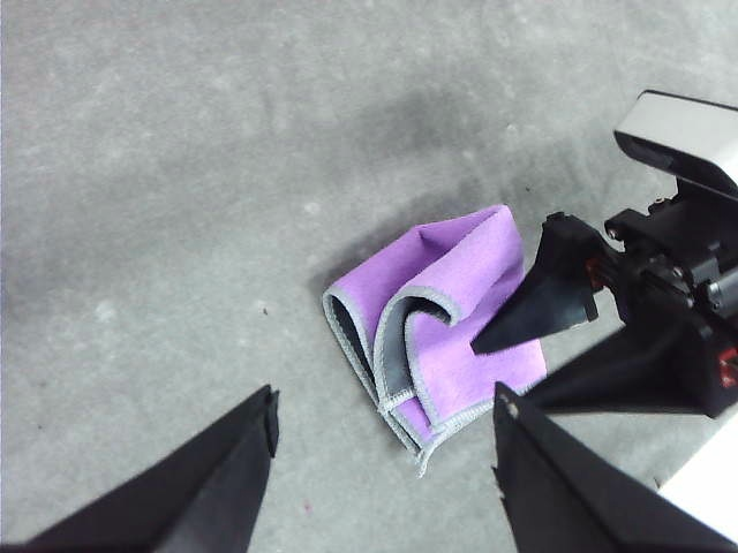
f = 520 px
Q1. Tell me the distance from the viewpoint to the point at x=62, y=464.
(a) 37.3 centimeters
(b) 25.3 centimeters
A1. b

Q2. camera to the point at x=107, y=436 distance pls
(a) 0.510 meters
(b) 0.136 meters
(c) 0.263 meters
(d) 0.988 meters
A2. c

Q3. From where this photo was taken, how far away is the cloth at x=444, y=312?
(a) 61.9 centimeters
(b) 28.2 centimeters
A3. b

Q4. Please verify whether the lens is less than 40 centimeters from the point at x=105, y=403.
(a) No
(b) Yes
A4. b

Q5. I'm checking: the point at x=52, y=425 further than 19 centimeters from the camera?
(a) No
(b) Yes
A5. b

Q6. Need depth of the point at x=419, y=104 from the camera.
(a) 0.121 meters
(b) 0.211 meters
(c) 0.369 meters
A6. c

